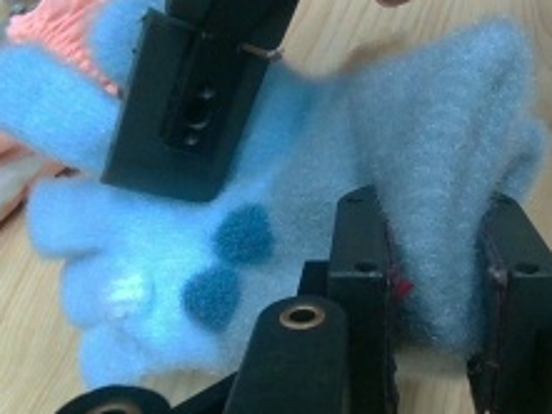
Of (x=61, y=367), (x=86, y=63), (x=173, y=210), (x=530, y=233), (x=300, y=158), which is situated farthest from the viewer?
(x=86, y=63)

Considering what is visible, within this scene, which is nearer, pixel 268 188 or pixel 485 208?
pixel 485 208

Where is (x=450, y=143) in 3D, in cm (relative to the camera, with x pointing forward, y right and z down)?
(8.5, 2.9, -1.0)

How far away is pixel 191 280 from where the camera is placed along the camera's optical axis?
0.345 ft

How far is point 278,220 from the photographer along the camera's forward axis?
0.104 meters

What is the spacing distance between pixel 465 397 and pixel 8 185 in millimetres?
188

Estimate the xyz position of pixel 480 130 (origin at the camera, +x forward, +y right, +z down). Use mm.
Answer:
(88, 35, -13)

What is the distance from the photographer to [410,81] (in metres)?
0.094

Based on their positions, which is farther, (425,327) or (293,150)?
(293,150)

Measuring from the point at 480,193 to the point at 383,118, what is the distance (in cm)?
2.3

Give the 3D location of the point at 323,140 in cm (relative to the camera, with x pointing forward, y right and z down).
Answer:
(10.7, 1.0, -1.3)

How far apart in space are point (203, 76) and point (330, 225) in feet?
0.130

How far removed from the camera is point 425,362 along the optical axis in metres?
0.087

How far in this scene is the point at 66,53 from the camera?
0.747 ft

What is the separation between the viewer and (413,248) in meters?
0.084

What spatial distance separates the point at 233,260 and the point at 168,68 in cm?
4.0

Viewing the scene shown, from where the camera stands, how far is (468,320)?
82mm

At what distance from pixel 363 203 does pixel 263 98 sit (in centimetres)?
3.3

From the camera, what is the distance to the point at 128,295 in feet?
0.363

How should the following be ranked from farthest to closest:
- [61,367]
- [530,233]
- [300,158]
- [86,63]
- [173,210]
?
[86,63]
[61,367]
[173,210]
[300,158]
[530,233]

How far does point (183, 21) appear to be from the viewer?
11.0 centimetres

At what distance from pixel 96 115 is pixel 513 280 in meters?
0.094

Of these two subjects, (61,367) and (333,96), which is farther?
(61,367)
